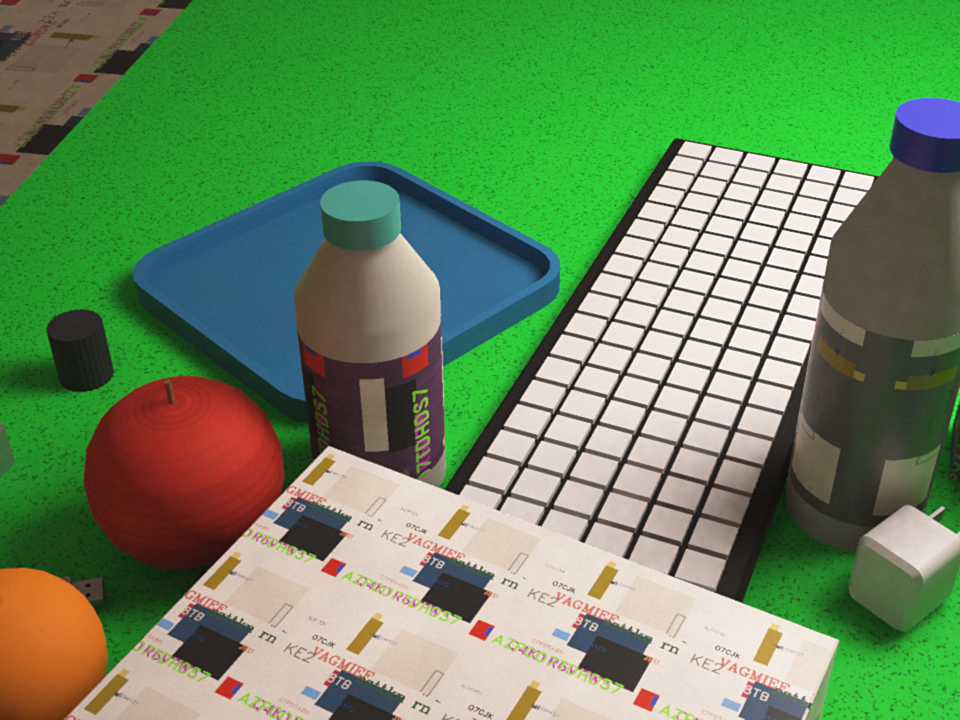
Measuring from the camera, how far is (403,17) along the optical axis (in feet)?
3.183

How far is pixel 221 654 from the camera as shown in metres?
0.425

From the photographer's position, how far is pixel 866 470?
509 millimetres

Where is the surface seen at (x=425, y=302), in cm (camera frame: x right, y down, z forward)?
(-2.1, -2.2, 50.8)

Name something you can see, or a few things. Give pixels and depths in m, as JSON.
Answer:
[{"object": "bottle", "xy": [884, 340], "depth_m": 0.473}, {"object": "cap", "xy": [80, 350], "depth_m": 0.609}]

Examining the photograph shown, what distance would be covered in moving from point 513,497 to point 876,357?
0.516 ft

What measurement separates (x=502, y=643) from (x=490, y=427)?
164mm

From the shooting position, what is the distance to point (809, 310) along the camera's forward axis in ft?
2.105

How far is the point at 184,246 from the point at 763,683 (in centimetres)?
41.5

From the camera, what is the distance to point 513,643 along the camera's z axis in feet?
1.404

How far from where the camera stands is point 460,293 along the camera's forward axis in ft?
2.233

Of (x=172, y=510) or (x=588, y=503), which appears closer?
(x=172, y=510)

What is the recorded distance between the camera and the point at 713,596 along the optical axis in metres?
0.443

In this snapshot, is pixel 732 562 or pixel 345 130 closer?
pixel 732 562

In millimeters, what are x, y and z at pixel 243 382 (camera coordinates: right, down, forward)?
(-113, 11, 627)

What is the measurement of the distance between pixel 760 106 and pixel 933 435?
399 mm

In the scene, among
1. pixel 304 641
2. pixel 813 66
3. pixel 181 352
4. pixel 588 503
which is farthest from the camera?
pixel 813 66

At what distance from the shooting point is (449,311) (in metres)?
0.668
